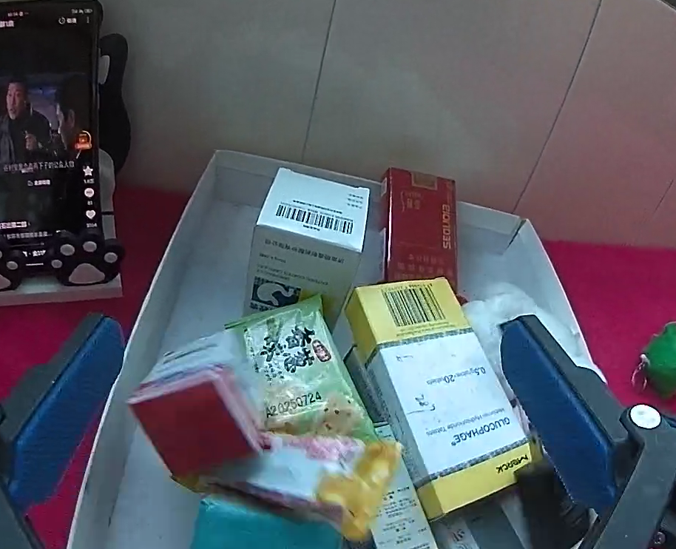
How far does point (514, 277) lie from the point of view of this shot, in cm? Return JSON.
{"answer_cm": 34.8}
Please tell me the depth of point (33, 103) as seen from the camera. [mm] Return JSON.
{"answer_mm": 200}
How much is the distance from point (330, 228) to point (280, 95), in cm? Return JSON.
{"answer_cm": 13.3}
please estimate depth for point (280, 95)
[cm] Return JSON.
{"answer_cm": 29.0}
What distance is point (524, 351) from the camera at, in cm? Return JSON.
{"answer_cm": 10.4}
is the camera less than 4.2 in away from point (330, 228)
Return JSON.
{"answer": false}
